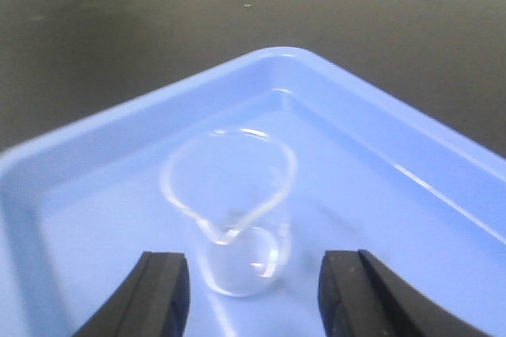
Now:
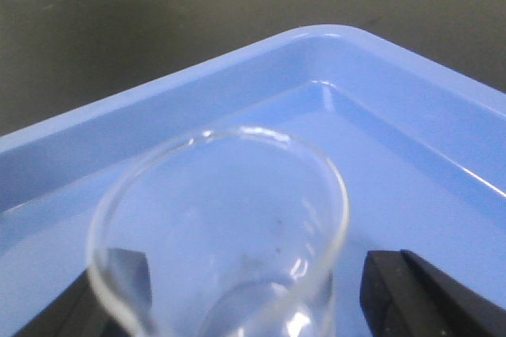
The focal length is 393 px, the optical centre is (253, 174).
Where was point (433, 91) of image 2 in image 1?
[358, 98]
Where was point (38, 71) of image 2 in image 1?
[43, 79]
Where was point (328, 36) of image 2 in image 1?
[285, 56]
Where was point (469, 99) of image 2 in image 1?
[381, 105]
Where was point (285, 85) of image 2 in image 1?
[254, 93]
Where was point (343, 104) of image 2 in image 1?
[298, 107]
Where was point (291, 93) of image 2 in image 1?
[259, 99]
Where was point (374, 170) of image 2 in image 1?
[320, 155]
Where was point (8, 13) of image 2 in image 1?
out of view
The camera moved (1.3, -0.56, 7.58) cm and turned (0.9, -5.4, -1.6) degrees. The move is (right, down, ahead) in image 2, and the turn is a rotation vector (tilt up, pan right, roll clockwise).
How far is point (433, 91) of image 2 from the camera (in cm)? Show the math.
Match in image 1: (358, 98)
Lens distortion: small
Corrected for the turn = (358, 98) rotated by (-0.9, 5.4, 1.6) degrees = (401, 106)
Shift in x = 401 - 433 = -32 px
Pixels from centre = 401 - 253 = 148 px
Depth = (focal length × move right - pixels from centre × move ahead) / shift = (393 × 1.3 - 148 × 7.58) / (-32) = (510.9 - 1121.84) / (-32) = -610.94 / (-32) = 19.1 cm
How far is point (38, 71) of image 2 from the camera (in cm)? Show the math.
Match in image 1: (43, 79)
Lens distortion: small
Corrected for the turn = (43, 79) rotated by (-0.9, 5.4, 1.6) degrees = (92, 84)
Shift in x = 92 - 38 = 54 px
Pixels from centre = 92 - 253 = -161 px
Depth = (focal length × move right - pixels from centre × move ahead) / shift = (393 × 1.3 - (-161) × 7.58) / 54 = (510.9 - (-1220.38)) / 54 = 1731.28 / 54 = 32.1 cm
